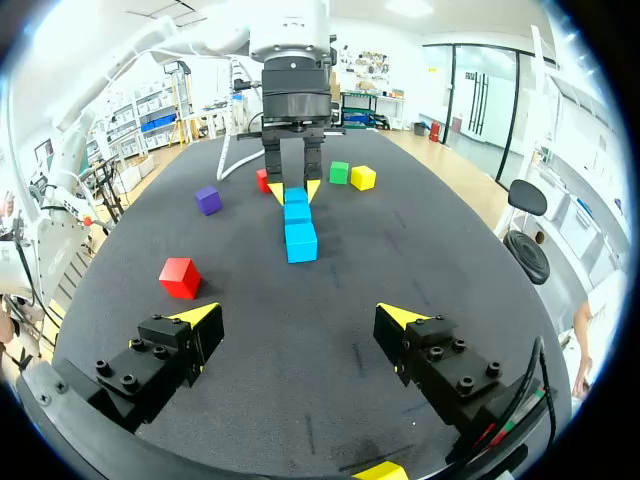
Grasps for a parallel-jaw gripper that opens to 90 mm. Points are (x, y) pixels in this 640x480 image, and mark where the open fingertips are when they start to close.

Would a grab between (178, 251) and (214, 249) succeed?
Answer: No

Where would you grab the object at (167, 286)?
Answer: [[165, 297], [198, 265]]

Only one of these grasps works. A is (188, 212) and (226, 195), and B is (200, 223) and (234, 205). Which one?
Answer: A

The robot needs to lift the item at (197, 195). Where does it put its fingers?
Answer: [[192, 212], [224, 197]]

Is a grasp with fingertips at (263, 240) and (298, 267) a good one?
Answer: No

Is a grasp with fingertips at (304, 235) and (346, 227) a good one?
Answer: No

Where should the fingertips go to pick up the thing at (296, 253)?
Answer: [[277, 250], [324, 244]]

